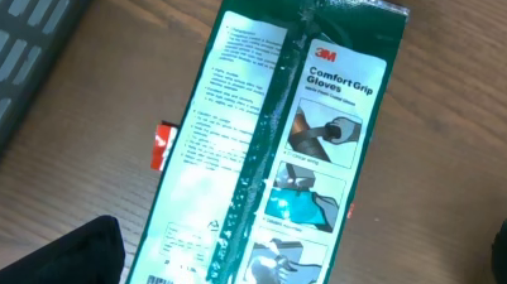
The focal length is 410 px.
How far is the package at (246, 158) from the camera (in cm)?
29.6
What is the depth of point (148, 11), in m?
0.32
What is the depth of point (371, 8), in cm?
32.1
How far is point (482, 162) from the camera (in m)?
0.34
